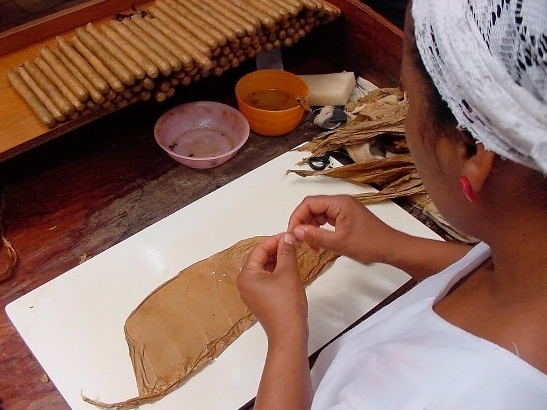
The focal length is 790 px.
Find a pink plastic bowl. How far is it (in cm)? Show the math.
Location: (202, 133)
Edges: (155, 135), (248, 132)
Apparent span = sqrt((248 - 155)^2 + (135 - 132)^2) = 93 px
True span ≈ 15.6 cm
Distance from the camera = focal length * true span / apparent span = 790 * 15.6 / 93 = 132.5 cm
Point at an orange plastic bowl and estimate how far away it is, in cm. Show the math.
Location: (271, 100)
Edges: (235, 87), (303, 113)
Apparent span = sqrt((303 - 235)^2 + (113 - 87)^2) = 73 px
True span ≈ 12.5 cm
Distance from the camera = focal length * true span / apparent span = 790 * 12.5 / 73 = 135.3 cm
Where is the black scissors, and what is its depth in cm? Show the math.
Location: (326, 159)
Edges: (308, 164), (348, 154)
Apparent span = sqrt((348 - 308)^2 + (164 - 154)^2) = 41 px
True span ≈ 6.8 cm
Distance from the camera = focal length * true span / apparent span = 790 * 6.8 / 41 = 131.0 cm
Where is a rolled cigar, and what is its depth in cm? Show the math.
Location: (183, 44)
Edges: (151, 18), (210, 65)
Apparent span = sqrt((210 - 151)^2 + (65 - 18)^2) = 75 px
True span ≈ 11.7 cm
Distance from the camera = focal length * true span / apparent span = 790 * 11.7 / 75 = 123.2 cm
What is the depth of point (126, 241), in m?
1.162
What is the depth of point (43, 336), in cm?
106.5
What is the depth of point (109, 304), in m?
1.098
